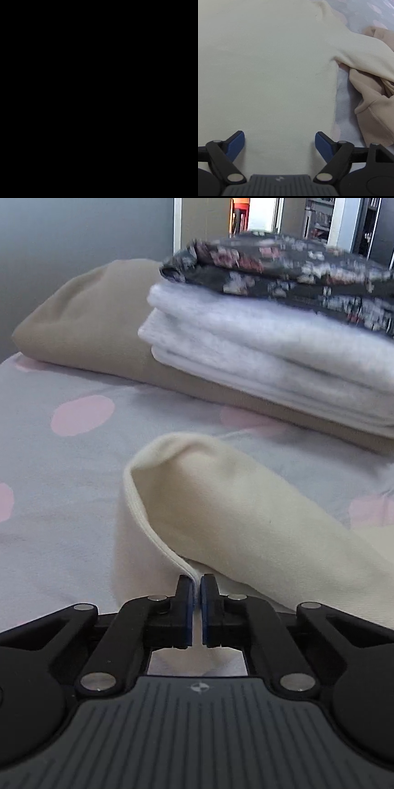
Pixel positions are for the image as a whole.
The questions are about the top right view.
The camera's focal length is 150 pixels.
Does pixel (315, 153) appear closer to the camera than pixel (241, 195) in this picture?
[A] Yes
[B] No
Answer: B
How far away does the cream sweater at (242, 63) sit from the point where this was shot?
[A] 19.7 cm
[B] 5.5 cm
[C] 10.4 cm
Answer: A
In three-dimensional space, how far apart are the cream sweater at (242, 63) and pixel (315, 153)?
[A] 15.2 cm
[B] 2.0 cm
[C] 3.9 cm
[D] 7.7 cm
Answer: A
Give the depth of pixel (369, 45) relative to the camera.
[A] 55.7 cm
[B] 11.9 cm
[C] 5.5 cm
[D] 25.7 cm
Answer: D
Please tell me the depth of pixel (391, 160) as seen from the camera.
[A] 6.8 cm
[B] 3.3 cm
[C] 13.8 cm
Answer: A
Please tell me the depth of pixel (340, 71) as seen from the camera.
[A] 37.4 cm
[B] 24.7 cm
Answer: B
